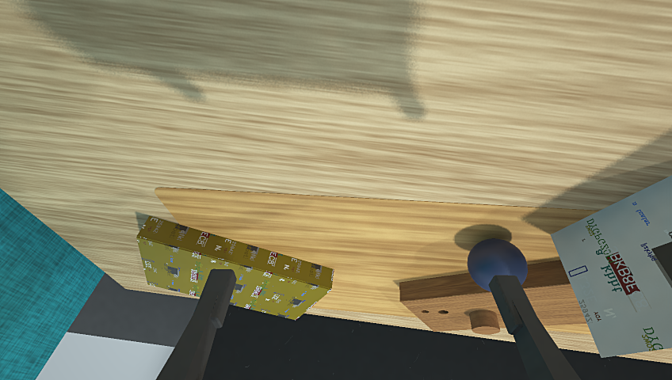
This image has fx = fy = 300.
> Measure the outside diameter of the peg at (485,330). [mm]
25
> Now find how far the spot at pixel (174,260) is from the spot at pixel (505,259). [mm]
279
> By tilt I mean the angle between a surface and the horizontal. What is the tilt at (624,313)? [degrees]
90
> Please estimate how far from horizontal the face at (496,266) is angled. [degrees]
62
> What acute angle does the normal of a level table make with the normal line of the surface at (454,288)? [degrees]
90
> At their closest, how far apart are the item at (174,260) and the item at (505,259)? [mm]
127
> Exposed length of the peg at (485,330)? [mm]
15
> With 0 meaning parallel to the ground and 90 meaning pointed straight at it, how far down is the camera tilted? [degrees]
40
